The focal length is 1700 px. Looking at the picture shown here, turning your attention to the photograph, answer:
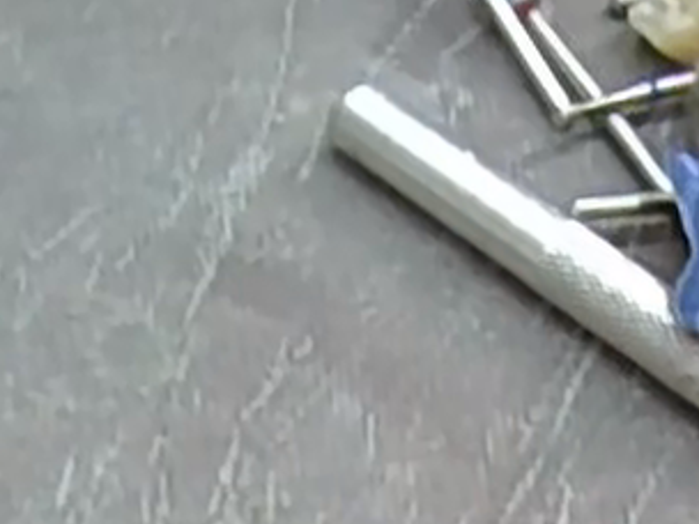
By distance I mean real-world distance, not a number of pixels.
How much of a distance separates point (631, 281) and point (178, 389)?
0.150 ft

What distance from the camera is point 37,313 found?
0.172 metres

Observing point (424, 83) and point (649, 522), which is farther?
point (424, 83)

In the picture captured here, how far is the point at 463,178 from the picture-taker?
17.3 cm

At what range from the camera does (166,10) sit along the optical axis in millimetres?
191

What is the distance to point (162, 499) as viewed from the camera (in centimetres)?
16.3

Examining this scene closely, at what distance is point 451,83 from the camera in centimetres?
18.7

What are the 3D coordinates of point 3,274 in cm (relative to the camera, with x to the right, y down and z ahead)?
(-3.6, 0.1, 17.4)

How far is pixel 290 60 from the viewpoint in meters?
0.188

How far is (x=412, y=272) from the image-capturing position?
0.176 meters

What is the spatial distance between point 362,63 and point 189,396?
0.044m

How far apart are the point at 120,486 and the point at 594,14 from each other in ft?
0.244

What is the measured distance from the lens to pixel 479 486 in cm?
16.5

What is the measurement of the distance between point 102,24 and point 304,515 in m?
0.063

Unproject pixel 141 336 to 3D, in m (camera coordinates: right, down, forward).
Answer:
(-0.021, 0.008, 0.172)

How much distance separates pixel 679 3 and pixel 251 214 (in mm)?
51

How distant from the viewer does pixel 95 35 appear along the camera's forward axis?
0.622ft

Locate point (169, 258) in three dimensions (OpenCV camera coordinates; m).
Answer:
(-0.019, 0.000, 0.176)

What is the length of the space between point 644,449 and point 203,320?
0.149ft
